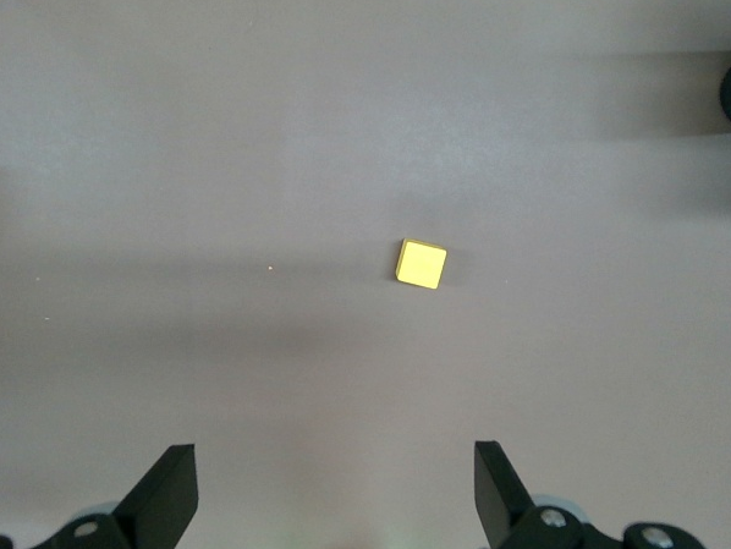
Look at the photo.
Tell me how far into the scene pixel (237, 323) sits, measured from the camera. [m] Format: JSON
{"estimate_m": 0.641}
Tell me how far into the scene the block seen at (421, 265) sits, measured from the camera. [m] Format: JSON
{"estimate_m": 0.581}
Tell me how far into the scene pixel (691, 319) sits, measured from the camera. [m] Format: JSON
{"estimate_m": 0.633}
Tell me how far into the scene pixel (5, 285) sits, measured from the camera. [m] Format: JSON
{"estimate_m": 0.635}
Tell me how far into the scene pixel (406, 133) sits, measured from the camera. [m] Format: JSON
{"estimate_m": 0.600}
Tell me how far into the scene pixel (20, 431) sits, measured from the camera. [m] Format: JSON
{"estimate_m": 0.670}
